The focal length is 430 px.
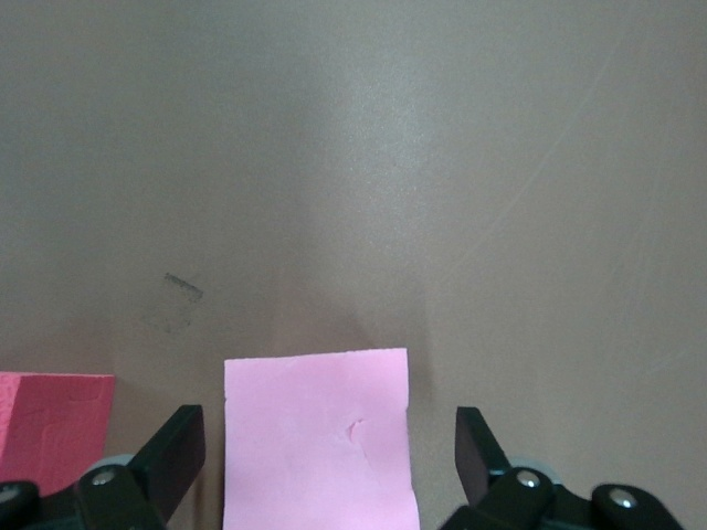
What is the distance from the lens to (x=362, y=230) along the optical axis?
8.43 inches

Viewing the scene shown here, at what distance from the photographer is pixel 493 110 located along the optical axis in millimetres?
231

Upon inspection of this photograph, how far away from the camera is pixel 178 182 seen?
220mm

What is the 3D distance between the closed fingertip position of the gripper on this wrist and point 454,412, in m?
0.062

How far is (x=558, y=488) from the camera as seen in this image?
0.339ft

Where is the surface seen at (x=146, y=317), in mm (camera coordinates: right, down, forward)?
(-100, 23, 203)

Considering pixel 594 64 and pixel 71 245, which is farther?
pixel 594 64

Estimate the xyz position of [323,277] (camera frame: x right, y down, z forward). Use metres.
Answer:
(-0.016, 0.004, 0.208)

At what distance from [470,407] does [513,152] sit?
142 millimetres

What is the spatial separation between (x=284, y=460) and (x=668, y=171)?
235 mm

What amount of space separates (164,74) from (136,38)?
0.101 feet

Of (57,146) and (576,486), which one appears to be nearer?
(576,486)

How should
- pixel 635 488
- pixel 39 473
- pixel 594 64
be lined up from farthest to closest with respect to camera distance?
pixel 594 64, pixel 39 473, pixel 635 488

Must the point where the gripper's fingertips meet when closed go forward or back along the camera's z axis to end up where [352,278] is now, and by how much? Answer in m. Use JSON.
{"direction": "forward", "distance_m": 0.044}

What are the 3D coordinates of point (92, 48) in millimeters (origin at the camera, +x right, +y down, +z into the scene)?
(-150, -125, 240)

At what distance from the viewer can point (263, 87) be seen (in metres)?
0.234

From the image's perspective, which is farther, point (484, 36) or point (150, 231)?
point (484, 36)

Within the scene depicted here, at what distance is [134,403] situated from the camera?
0.193 meters

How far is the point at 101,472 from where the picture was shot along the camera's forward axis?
0.104 m

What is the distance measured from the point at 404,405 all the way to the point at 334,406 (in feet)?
0.083

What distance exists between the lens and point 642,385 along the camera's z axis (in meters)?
0.196

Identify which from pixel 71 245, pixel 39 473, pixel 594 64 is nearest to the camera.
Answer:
pixel 39 473

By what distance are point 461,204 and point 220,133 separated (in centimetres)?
13.2

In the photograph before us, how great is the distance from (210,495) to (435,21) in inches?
10.71

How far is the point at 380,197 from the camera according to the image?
21.9 cm

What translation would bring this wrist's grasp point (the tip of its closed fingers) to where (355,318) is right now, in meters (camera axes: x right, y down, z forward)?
(0.009, -0.039, 0.039)

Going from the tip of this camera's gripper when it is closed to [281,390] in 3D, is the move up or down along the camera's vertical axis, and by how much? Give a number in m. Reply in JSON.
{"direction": "up", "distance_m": 0.019}
